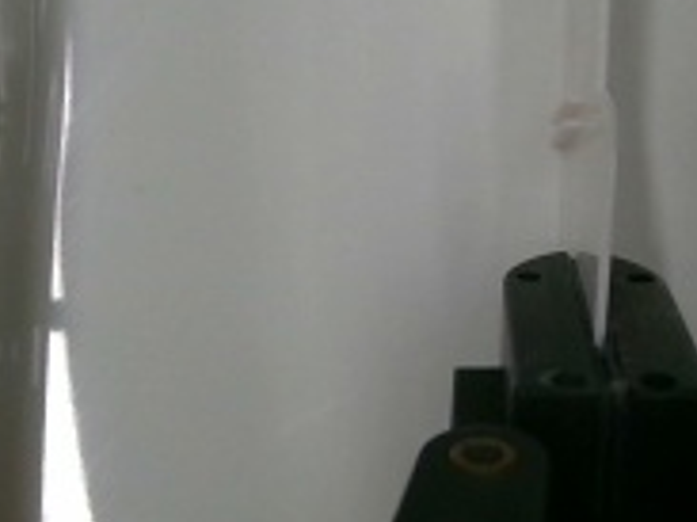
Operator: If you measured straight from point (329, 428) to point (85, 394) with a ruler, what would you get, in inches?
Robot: Approx. 2.1 inches
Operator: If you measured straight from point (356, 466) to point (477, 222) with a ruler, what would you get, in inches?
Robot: Approx. 2.4 inches
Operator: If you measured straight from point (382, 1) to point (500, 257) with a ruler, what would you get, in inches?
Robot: Approx. 2.5 inches
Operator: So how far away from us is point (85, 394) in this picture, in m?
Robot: Approx. 0.193 metres
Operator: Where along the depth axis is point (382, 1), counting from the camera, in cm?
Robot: Approx. 18.5 centimetres
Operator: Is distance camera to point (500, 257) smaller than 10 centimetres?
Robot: No
